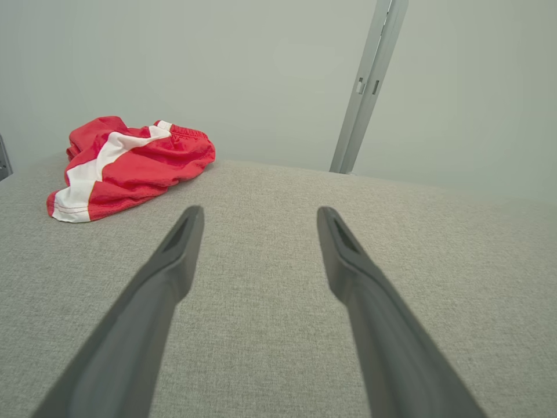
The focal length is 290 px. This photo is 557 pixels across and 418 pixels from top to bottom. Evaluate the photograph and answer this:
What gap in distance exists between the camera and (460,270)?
1.048ft

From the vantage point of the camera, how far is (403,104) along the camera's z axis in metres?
0.645

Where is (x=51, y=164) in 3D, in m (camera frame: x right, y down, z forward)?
(-0.312, -0.061, 0.357)

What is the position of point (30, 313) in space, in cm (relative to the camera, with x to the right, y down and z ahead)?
(-17.9, 7.6, 18.7)

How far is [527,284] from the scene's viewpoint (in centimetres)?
32.4

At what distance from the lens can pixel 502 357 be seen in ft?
0.788

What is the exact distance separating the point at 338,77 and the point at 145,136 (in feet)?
1.379

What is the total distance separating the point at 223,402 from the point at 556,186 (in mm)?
987

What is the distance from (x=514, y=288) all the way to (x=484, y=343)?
0.344 feet

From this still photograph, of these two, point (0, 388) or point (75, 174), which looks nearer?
point (0, 388)

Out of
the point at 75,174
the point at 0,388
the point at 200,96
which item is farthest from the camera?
the point at 200,96

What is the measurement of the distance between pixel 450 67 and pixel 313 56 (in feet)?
0.953

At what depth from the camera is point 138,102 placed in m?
0.608

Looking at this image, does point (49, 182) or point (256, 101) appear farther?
point (256, 101)

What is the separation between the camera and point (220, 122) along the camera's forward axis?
642 millimetres

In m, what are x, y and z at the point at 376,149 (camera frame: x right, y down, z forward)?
(0.234, -0.144, 0.700)

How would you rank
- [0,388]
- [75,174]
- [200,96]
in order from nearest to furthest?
[0,388], [75,174], [200,96]

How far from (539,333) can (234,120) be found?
595mm

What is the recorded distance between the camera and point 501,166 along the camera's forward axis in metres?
0.739

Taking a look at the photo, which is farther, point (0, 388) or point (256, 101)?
point (256, 101)

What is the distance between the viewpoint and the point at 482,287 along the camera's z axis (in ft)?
0.996

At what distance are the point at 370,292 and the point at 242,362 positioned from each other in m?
0.153

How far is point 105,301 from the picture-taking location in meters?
0.206
